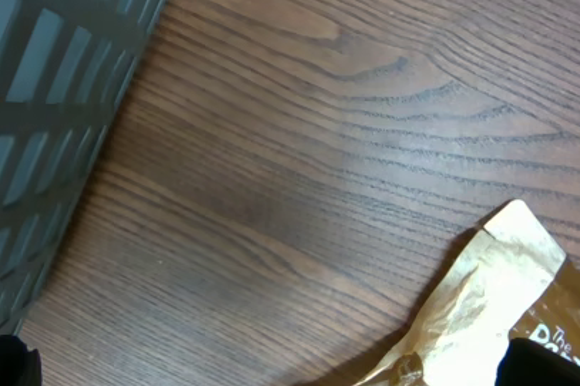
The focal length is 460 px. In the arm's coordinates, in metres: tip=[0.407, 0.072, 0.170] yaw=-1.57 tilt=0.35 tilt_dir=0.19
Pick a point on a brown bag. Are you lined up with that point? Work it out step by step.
Brown bag: pixel (508, 328)
Where the gripper would land: (272, 223)
Gap right in the picture: about 0.122 m
Gap up in the picture: about -0.047 m
Picture right, in the arm's axes = (cos(yaw), sin(yaw)) = (cos(-1.57), sin(-1.57)) = (0.001, -1.000)
Picture up, in the arm's axes = (-sin(yaw), cos(yaw)) = (1.000, 0.001)
Move = gap right * picture right + gap up * picture up = 0.122 * (0.001, -1.000) + (-0.047) * (1.000, 0.001) = (-0.047, -0.122) m
New position = tip + move = (0.407, 0.072) + (-0.047, -0.122) = (0.360, -0.050) m
Distance to move = sqrt((-0.047)^2 + (-0.122)^2) = 0.131 m
Lined up (within 0.02 m)? 0.131 >= 0.02, so no
